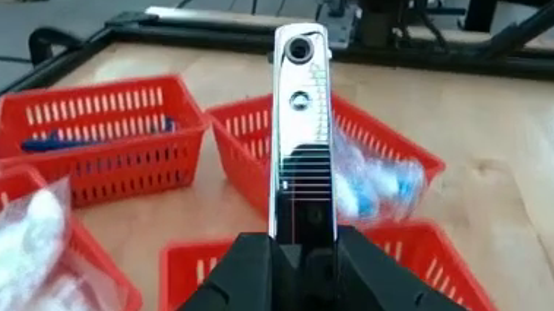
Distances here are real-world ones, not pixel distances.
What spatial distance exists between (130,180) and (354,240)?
292 millimetres

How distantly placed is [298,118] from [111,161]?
267mm

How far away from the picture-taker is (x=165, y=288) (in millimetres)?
229

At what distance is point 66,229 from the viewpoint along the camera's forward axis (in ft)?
0.84

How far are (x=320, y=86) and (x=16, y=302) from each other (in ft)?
0.62

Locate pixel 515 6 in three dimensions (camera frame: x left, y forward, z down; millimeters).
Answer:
(-448, 907, -281)

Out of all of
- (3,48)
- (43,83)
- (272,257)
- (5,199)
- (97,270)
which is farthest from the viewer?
(3,48)

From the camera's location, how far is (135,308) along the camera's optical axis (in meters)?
0.22

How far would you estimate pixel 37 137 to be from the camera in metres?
0.40

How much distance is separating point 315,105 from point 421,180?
182mm

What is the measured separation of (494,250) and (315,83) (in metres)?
0.28

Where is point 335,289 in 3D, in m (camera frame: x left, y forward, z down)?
(-0.011, 0.090, 0.026)

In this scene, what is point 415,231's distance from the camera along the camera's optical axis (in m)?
0.27

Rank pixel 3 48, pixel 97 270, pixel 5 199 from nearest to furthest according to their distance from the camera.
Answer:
pixel 97 270, pixel 5 199, pixel 3 48

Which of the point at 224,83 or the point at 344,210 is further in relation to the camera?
the point at 224,83

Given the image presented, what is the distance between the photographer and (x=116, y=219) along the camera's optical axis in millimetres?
350

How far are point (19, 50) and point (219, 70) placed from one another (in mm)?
2614

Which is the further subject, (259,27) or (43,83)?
(259,27)

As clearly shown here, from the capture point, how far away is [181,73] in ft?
1.90

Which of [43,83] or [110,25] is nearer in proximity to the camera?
[43,83]

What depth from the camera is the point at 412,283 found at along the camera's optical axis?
0.249ft

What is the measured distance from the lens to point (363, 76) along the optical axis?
1.958 feet

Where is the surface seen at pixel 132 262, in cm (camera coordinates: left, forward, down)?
(9.8, 31.5, 7.2)
